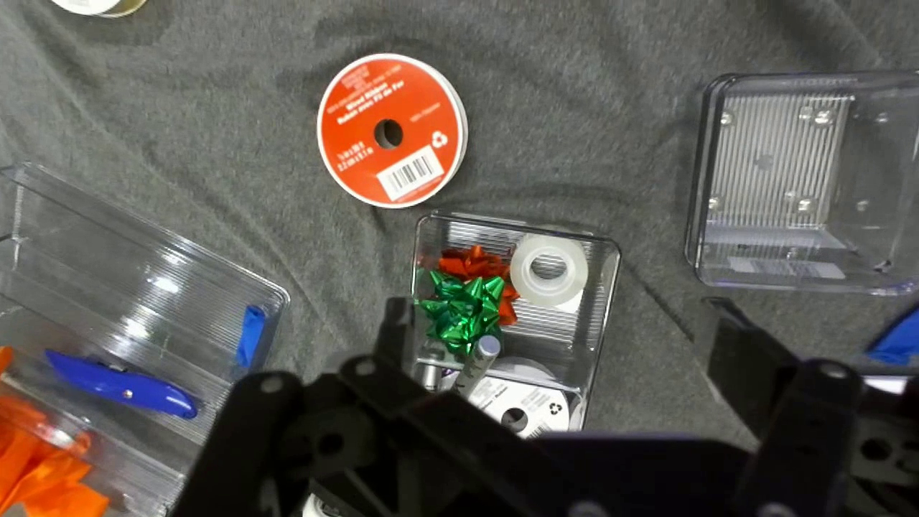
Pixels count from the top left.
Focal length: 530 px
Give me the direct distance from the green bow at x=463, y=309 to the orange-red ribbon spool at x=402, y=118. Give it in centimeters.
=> about 13 cm
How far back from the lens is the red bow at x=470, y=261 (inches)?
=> about 15 in
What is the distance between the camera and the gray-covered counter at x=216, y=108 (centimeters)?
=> about 39 cm
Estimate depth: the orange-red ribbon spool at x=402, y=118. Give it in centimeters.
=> about 35 cm
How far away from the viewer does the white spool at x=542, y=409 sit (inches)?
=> about 15 in
